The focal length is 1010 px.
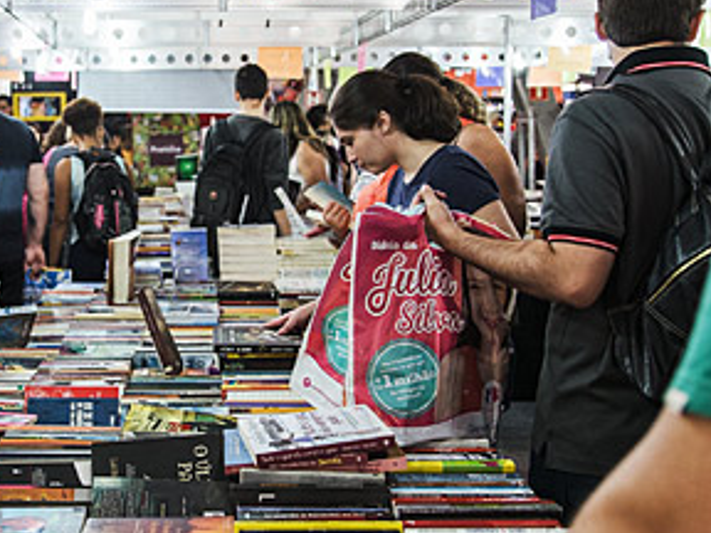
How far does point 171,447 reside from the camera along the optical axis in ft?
5.61

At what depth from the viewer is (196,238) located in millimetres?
4139

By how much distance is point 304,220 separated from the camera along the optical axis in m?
6.16

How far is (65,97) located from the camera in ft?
42.6

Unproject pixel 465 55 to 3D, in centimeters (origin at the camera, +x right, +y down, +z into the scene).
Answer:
(101, -200, 985)

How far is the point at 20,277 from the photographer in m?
5.22

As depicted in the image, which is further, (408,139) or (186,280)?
(186,280)

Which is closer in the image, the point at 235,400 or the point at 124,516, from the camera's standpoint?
the point at 124,516

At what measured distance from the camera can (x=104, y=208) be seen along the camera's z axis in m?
5.42

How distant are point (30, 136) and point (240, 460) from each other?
4083 mm

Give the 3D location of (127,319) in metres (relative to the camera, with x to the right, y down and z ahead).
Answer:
(-0.76, 0.18, 3.30)

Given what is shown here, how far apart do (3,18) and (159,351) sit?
615 cm

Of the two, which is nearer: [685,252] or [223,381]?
[685,252]

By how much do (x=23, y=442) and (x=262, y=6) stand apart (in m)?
5.38

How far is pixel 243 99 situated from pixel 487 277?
3.73m

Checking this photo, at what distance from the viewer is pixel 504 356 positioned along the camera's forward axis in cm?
215

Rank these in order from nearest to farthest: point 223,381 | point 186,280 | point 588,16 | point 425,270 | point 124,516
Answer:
point 124,516 → point 425,270 → point 223,381 → point 186,280 → point 588,16

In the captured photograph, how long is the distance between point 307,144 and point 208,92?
7714 millimetres

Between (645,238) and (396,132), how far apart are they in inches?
37.1

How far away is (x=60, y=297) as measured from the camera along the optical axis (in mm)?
3926

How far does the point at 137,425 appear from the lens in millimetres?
1991

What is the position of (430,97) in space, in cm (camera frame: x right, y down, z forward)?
(20, -46, 279)

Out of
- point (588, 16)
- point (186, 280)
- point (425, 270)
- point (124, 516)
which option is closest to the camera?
point (124, 516)
